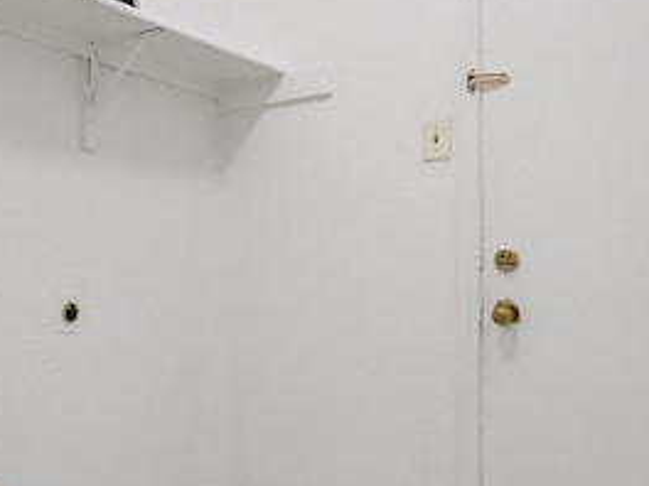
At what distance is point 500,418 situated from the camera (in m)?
1.73

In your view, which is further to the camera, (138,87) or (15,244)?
(138,87)

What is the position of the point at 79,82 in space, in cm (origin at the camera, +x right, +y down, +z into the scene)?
(-70, -46, 164)

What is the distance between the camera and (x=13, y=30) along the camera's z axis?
4.72 feet

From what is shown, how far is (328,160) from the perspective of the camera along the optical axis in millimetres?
1988

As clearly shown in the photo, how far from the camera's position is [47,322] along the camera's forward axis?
155 centimetres

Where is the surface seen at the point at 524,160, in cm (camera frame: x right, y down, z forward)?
(50, -21, 172)

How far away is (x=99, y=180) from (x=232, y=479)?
1161mm

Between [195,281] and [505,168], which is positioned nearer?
[505,168]

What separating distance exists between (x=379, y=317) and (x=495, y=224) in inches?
16.8

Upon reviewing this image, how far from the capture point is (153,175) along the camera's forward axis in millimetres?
1913

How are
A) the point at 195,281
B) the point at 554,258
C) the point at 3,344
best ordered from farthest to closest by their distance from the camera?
the point at 195,281 > the point at 554,258 > the point at 3,344

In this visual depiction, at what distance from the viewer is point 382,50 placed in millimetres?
1912

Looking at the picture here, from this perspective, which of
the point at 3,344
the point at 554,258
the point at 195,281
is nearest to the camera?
the point at 3,344

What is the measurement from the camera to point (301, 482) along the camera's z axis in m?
2.01

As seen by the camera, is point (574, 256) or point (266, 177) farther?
point (266, 177)

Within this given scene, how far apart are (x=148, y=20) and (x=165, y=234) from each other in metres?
0.72

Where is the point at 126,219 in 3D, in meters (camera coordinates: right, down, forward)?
(-0.62, -0.07, 1.81)

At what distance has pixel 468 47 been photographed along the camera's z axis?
1.77 meters

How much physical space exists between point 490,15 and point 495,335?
33.8 inches

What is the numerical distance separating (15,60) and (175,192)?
0.68 metres

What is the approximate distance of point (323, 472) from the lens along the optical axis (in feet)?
6.47

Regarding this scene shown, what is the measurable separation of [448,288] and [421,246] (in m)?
0.14
